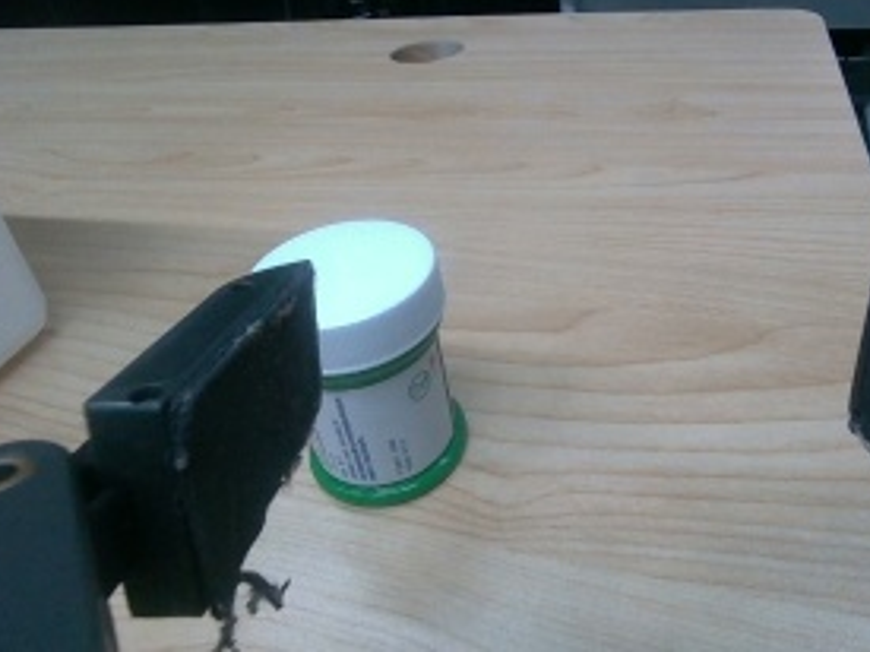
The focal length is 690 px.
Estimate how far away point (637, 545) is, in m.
0.147
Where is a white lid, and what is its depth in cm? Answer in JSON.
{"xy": [371, 254], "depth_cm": 15.0}
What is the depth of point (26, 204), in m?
0.317
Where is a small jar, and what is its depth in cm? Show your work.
Pixel: (390, 425)
Edges: (336, 227), (411, 498)
Size in pixels = √((411 - 336)² + (498 - 227)²) = 281 px
Actual size ≈ 6.5 cm
Depth = focal length · actual size / size in pixels = 690 · 6.5 / 281 = 16.0 cm
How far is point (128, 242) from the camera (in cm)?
27.8
